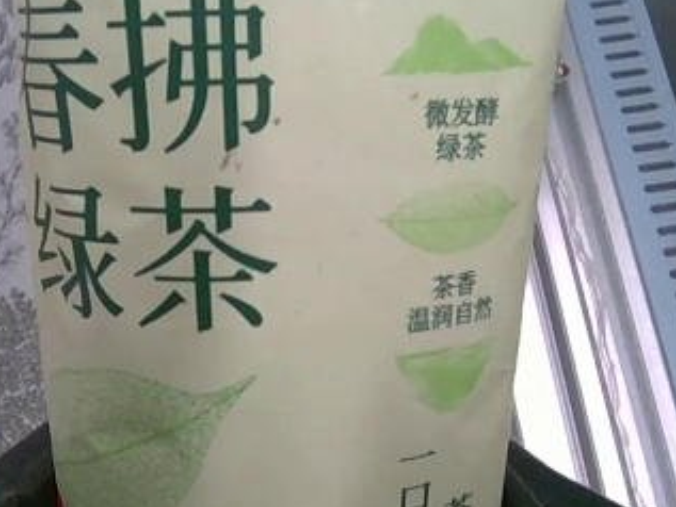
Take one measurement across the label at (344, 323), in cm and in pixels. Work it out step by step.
True span ≈ 5.0 cm
Opposite edges: (41, 323), (519, 323)
Span in pixels = 519 - 41 = 478 px
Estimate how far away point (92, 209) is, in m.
0.075
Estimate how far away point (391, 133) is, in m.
0.071
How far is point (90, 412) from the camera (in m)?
0.085
